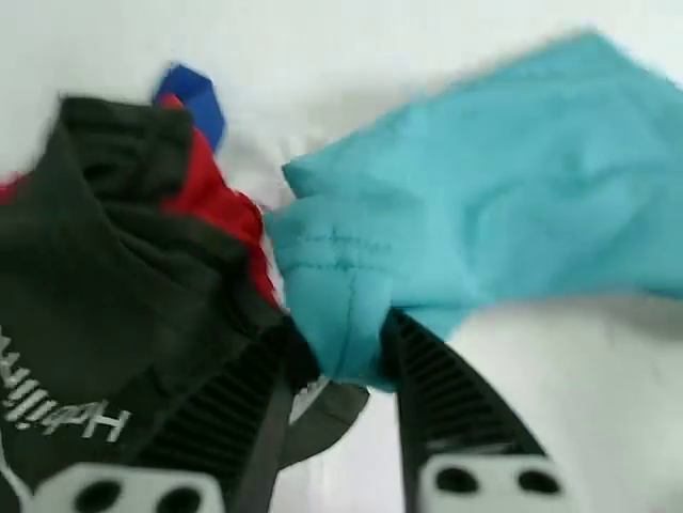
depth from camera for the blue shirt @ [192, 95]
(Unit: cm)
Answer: 25.5 cm
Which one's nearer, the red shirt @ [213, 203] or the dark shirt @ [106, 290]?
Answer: the dark shirt
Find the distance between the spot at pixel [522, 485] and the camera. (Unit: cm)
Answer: 7.4 cm
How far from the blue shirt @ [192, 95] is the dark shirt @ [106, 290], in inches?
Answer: 4.5 in
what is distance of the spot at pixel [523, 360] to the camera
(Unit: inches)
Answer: 10.6 in
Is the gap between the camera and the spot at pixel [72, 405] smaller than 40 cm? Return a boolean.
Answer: true
